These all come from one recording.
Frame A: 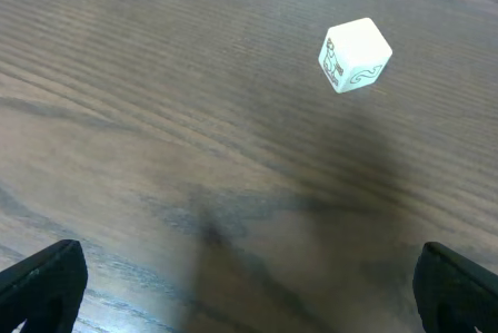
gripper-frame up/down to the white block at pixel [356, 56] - 2.1cm up
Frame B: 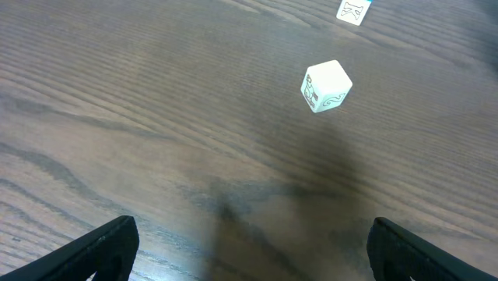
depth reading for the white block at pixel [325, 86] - 20.7cm
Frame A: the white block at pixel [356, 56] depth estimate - 20.7cm
